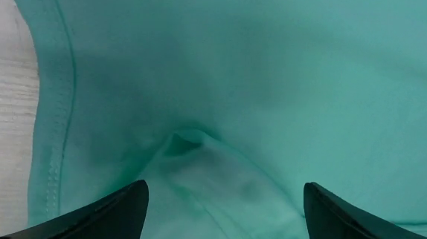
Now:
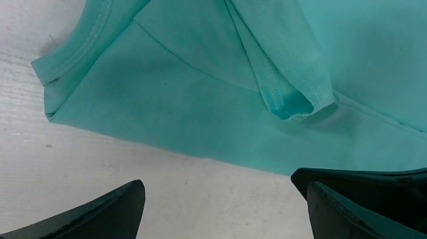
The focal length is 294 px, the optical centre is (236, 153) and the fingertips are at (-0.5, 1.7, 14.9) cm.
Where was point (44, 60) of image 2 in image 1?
out of view
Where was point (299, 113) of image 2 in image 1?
out of view
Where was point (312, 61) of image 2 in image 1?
[286, 222]
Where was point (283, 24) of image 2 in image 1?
[253, 198]
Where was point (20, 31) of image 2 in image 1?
out of view
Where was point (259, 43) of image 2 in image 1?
[229, 216]
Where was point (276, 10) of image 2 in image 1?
[244, 191]
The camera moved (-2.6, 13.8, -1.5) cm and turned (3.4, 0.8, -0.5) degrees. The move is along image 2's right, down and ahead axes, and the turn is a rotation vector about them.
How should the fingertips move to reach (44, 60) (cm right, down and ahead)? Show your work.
Same point in image 1: out of view, so can't triangulate
Depth ≈ 17.3 cm
Right of the camera ≈ -11.5 cm
Down from the camera ≈ -5.6 cm
Offset = (right, down, depth) - fingertips = (-11.5, -5.6, 17.3) - (-0.5, 1.7, 14.9) = (-11.0, -7.3, 2.4) cm
Between the fingers? no
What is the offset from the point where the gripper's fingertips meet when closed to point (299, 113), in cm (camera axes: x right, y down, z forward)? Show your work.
Same point in image 1: out of view, so can't triangulate
Depth ≈ 23.8 cm
Right of the camera = (x - centre x) × depth / focal length = (299 - 236) × 23.8 / 294 = 5.1 cm
Down from the camera = (y - centre y) × depth / focal length = (113 - 153) × 23.8 / 294 = -3.2 cm
Offset = (right, down, depth) - fingertips = (5.1, -3.2, 23.8) - (-0.5, 1.7, 14.9) = (5.6, -4.9, 8.9) cm
Between the fingers? no
